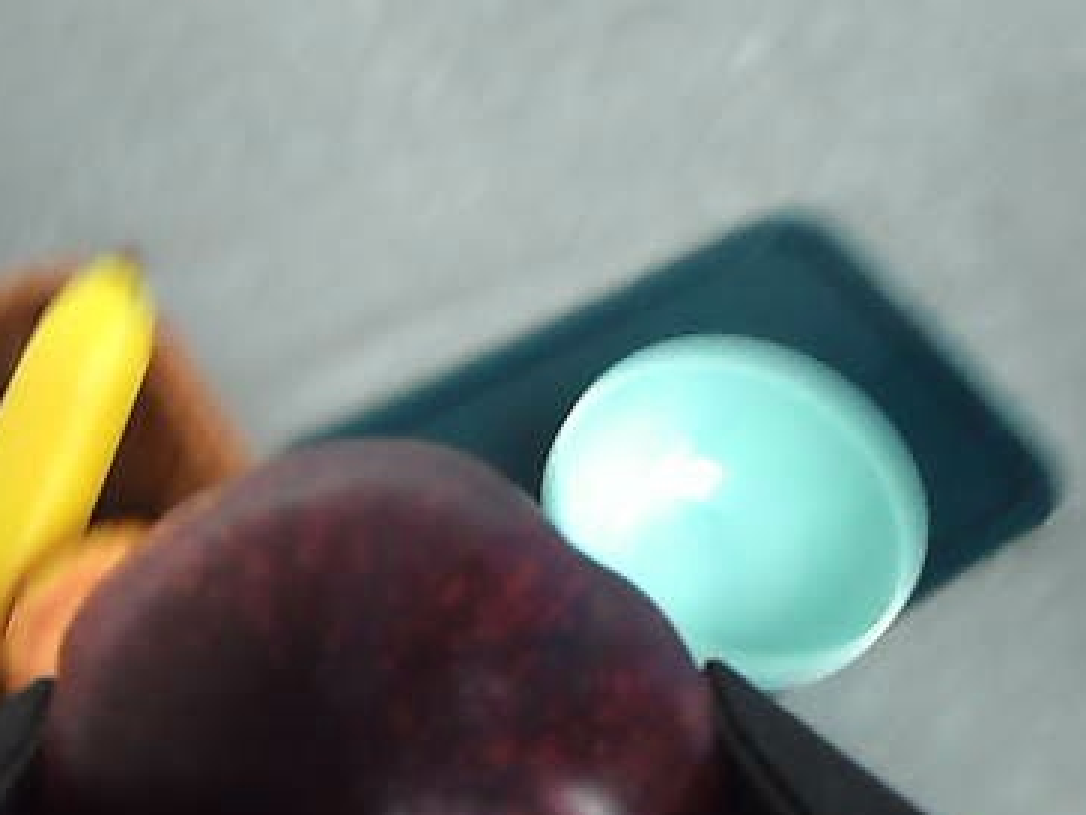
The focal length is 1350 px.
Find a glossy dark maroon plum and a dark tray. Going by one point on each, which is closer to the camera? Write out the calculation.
Glossy dark maroon plum: at (380, 762), depth ≈ 9.1 cm
Dark tray: at (777, 279), depth ≈ 57.0 cm
Depths: 9.1 < 57.0
Closer to the camera: glossy dark maroon plum
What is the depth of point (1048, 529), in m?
0.520
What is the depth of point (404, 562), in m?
0.101
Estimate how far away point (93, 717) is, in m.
0.102
